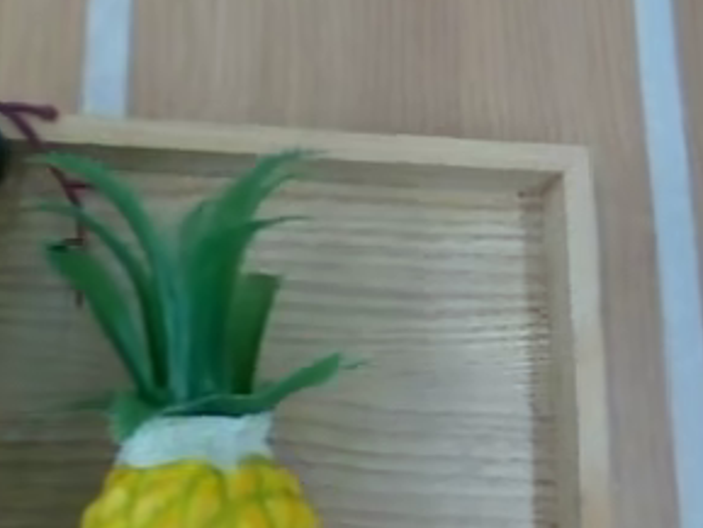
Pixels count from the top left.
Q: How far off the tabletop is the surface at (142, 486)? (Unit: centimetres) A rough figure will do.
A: About 6 cm
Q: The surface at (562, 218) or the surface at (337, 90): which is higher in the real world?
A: The surface at (562, 218)
